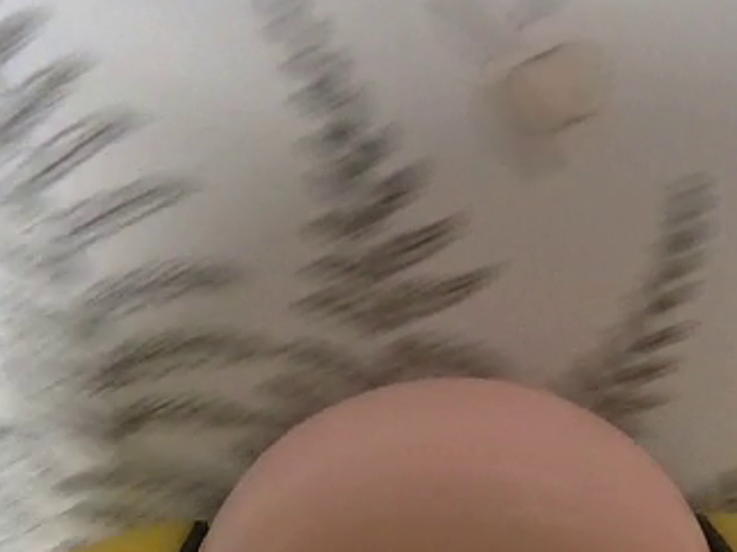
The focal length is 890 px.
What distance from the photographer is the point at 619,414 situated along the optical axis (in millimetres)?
91

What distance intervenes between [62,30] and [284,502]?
0.155 feet

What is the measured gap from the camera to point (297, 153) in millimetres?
85

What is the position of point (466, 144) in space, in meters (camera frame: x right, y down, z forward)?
(0.009, -0.012, 0.084)

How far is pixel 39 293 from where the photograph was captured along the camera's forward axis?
0.091 metres

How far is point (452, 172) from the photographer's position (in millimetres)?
84

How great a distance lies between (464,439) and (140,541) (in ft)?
0.112

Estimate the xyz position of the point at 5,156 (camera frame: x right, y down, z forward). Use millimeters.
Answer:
(-34, -11, 87)

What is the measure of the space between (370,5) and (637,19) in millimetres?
25

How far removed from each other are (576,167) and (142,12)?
0.140ft

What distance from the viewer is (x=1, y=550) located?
0.100 meters

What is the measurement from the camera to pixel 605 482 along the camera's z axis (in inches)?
3.05

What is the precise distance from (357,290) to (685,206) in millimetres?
33

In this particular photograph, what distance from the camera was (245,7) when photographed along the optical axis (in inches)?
3.19

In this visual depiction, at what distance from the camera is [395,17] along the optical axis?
0.080m

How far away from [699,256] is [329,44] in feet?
0.135

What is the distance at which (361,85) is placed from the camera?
3.25 inches

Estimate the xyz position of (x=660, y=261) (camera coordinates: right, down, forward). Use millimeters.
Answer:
(29, -1, 86)
